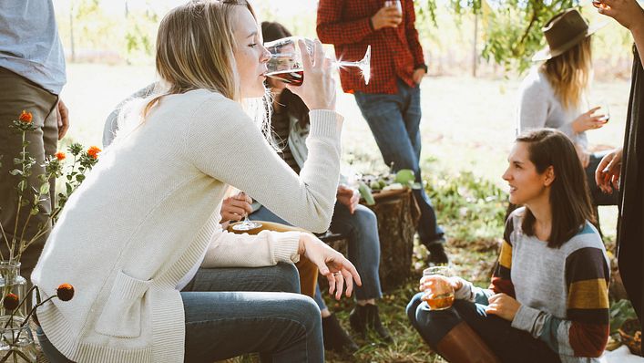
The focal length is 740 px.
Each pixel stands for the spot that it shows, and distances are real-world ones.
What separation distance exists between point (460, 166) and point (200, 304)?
551 centimetres

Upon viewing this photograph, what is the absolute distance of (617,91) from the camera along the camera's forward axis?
26.8ft

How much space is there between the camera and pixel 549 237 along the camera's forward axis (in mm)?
2531

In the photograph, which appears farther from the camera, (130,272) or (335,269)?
(335,269)

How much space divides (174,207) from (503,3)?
157 inches

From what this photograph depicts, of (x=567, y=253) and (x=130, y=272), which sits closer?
(x=130, y=272)

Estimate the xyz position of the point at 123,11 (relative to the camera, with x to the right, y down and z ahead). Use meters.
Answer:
(-1.64, -1.40, 6.11)

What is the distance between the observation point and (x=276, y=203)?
5.65 feet

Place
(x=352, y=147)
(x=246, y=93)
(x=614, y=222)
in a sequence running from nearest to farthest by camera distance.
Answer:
(x=246, y=93) → (x=614, y=222) → (x=352, y=147)

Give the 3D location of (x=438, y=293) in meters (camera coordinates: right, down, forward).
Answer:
(0.39, 0.37, 2.48)

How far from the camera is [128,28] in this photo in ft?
19.7

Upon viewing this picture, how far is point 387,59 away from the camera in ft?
13.5

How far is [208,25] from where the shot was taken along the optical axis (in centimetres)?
184

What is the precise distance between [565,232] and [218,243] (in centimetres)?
119

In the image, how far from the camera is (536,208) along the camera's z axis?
2.62 m

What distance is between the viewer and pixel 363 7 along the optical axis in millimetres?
4074

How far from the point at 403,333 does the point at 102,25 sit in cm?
438

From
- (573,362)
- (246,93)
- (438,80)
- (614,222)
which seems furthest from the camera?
(438,80)

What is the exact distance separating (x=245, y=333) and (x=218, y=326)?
0.07 metres

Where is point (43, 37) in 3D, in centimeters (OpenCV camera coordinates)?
(-101, -52, 268)

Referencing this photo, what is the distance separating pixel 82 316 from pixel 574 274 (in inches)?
61.9

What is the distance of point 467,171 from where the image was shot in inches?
264

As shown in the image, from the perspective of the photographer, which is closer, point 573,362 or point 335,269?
point 335,269
